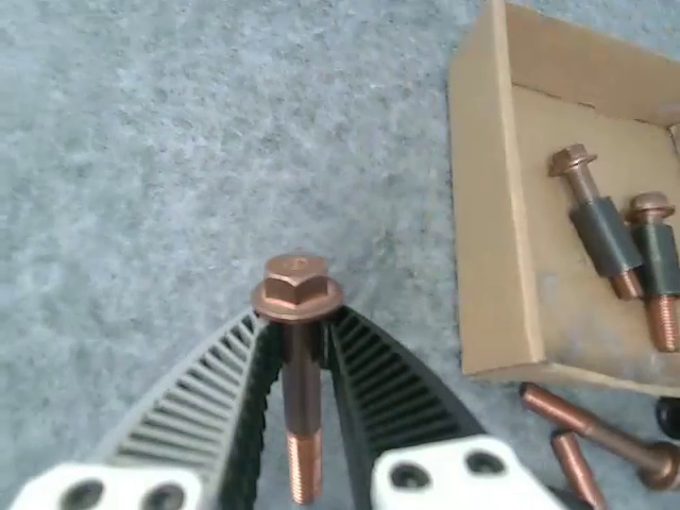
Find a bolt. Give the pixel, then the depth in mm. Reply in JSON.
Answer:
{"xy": [300, 352], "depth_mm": 120}

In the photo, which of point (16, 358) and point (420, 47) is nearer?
point (16, 358)

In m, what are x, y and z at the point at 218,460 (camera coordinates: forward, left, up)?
(0.080, 0.020, -0.033)

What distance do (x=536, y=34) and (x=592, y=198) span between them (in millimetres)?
77

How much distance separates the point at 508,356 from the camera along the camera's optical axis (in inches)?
6.14

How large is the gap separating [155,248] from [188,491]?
113mm

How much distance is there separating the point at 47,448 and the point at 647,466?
0.697 feet

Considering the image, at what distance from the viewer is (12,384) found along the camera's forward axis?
0.144 meters

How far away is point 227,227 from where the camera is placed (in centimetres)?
17.7

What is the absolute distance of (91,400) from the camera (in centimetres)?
14.9

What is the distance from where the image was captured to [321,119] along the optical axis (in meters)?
0.205

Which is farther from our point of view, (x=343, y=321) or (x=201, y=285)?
(x=201, y=285)

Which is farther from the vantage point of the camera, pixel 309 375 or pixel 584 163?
pixel 584 163

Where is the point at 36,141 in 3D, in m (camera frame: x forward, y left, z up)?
(0.169, 0.106, 0.041)

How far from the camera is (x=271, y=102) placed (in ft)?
0.657

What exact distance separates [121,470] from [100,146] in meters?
0.136

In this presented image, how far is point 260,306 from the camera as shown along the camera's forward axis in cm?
11.6

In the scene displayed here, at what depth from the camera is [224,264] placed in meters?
0.172
